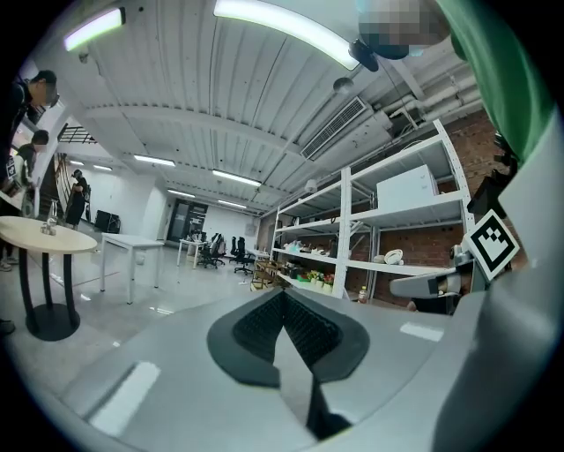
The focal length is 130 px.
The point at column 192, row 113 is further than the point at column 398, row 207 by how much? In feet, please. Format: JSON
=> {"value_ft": 2.5}
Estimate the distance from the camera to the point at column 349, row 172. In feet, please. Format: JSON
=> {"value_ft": 4.1}
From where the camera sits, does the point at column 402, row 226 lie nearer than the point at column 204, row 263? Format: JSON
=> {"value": true}
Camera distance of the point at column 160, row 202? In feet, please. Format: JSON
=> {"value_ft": 14.5}
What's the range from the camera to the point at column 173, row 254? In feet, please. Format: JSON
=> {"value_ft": 13.9}
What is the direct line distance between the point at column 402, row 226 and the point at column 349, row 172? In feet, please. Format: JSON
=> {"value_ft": 2.7}
